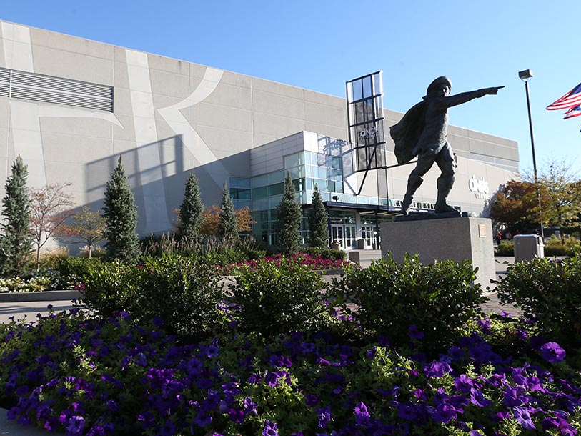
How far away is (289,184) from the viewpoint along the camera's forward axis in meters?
29.3

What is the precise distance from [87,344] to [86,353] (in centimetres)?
30

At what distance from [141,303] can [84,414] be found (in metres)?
2.04

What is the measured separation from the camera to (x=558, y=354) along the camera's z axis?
9.27ft

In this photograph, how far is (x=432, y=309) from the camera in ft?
10.8

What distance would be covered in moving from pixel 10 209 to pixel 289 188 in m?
16.6

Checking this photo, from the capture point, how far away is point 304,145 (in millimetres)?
32817

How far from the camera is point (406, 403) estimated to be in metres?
2.36

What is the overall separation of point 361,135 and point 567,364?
34884mm

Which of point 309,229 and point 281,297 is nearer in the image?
point 281,297

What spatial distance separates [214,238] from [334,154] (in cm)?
1740

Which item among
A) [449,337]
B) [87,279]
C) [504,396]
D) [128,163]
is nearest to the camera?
[504,396]

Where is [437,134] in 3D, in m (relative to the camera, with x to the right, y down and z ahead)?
(2.77, -1.60, 8.65)

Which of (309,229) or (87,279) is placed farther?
(309,229)

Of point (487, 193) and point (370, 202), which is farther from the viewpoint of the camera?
point (487, 193)

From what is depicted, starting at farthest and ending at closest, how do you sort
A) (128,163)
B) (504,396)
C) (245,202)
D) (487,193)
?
1. (487,193)
2. (245,202)
3. (128,163)
4. (504,396)

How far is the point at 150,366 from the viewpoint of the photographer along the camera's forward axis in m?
2.94

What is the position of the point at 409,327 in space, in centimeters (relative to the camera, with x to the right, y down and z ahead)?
(85, 80, 327)

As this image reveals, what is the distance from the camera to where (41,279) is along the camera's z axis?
493 inches

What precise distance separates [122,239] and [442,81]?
1500cm

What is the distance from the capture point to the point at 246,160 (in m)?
35.4

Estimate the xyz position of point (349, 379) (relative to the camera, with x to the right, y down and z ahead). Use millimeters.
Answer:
(350, 980, 2668)

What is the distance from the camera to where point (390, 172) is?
4163cm
